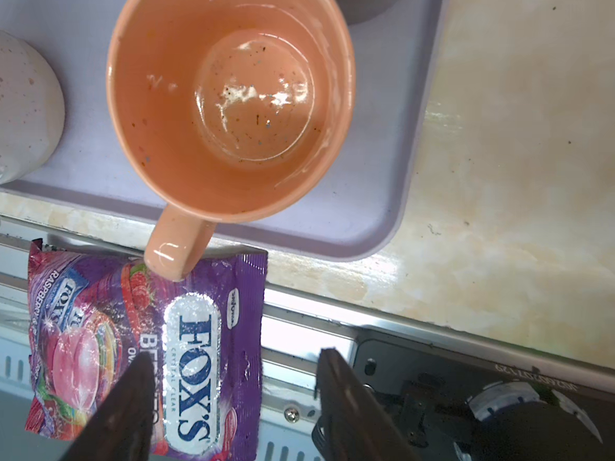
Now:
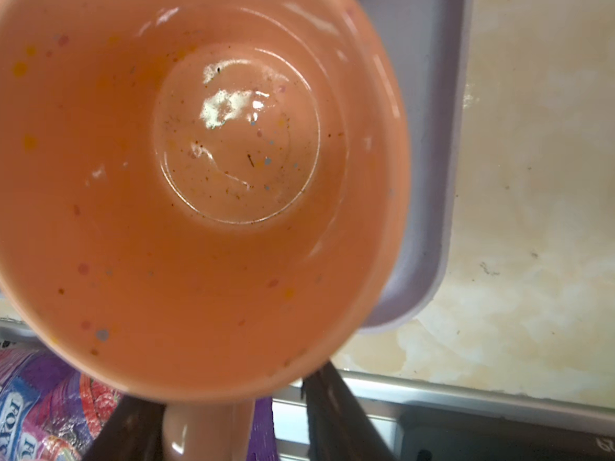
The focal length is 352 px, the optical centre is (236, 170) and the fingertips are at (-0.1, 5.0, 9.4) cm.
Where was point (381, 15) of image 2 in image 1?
[376, 37]
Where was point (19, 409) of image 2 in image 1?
[71, 291]
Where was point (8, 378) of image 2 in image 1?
[63, 268]
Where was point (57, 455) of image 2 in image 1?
[98, 326]
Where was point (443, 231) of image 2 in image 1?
[402, 195]
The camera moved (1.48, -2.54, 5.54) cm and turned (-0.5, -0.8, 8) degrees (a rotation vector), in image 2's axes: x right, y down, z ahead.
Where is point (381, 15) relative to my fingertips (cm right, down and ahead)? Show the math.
Same point in image 1: (376, 37)
Lens distortion: small, but non-square pixels can throw off triangulation
Depth ≈ 13.9 cm
Right of the camera ≈ 5.7 cm
Down from the camera ≈ -5.7 cm
Offset = (right, down, depth) - fingertips = (5.7, -5.7, 13.9) - (-0.1, 5.0, 9.4) = (5.8, -10.7, 4.5) cm
Between the fingers? no
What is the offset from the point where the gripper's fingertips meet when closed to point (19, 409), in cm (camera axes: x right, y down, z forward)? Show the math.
Same point in image 1: (71, 291)
Lens distortion: small
With the camera's turn undone = (71, 291) rotated by (0.5, 0.8, -8) degrees = (95, 308)
Shift in y = 308 - 409 = -101 px
Pixels from centre = 308 - 170 = 138 px
Depth = (focal length × move down - pixels from centre × move ahead) / shift = (352 × (-2.54) - 138 × 5.54) / (-101) = (-894.08 - 764.52) / (-101) = -1658.6 / (-101) = 16.4 cm
Right of the camera ≈ -10.1 cm
Down from the camera ≈ 10.5 cm
Offset = (right, down, depth) - fingertips = (-10.1, 10.5, 16.4) - (-0.1, 5.0, 9.4) = (-10.0, 5.5, 7.0) cm
Between the fingers? no
